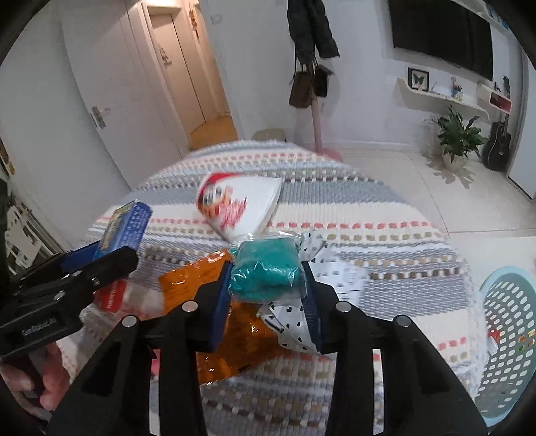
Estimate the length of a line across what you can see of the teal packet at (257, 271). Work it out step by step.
Physical span: about 3.6 cm
Edges: (230, 275), (301, 266)
Span in the image = sqrt((301 - 230)^2 + (275 - 266)^2) = 72 px
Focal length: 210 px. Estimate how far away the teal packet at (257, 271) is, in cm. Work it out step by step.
Depth = focal length * physical span / span in the image = 210 * 3.6 / 72 = 10.5 cm
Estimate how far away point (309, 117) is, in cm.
150.5
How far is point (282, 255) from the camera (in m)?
0.111
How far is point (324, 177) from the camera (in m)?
0.246
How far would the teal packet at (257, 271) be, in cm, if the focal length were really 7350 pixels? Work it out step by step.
Depth = focal length * physical span / span in the image = 7350 * 3.6 / 72 = 367.5 cm
